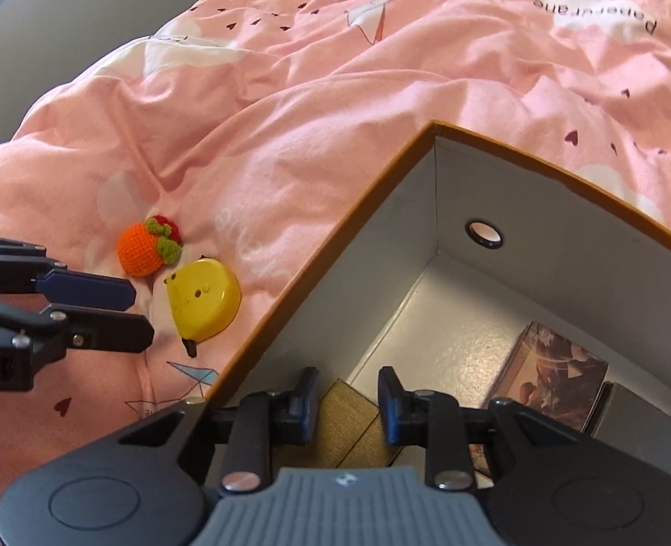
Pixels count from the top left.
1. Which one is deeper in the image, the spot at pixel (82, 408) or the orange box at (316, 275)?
spot at pixel (82, 408)
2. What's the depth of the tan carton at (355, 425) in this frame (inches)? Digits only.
5.5
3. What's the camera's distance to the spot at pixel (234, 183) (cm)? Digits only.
26.5
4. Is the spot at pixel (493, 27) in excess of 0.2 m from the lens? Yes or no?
yes
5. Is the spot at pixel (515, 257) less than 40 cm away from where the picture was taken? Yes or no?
yes
